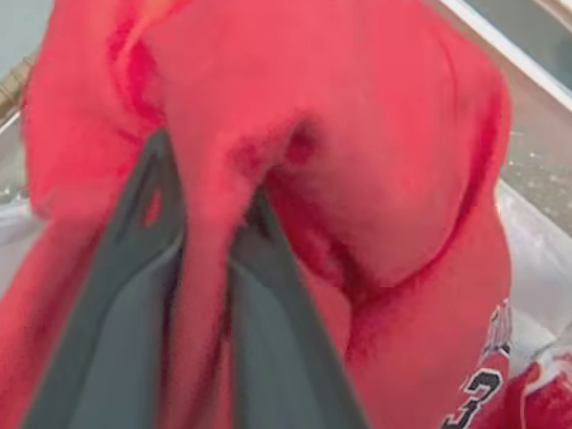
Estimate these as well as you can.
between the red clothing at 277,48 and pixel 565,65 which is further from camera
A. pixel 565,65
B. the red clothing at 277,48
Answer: A
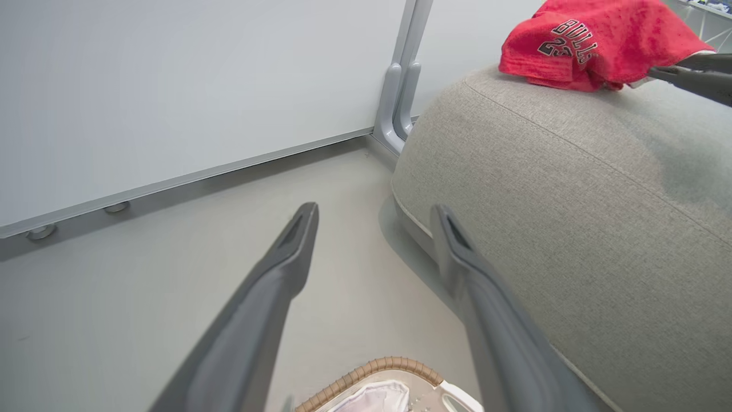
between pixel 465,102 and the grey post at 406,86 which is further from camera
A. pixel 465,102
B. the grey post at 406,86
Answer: B
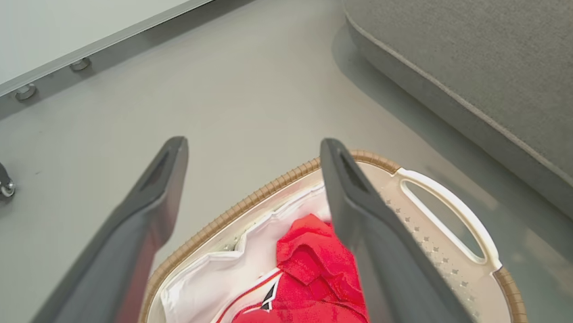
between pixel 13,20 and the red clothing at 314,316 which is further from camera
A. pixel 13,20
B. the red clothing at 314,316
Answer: A
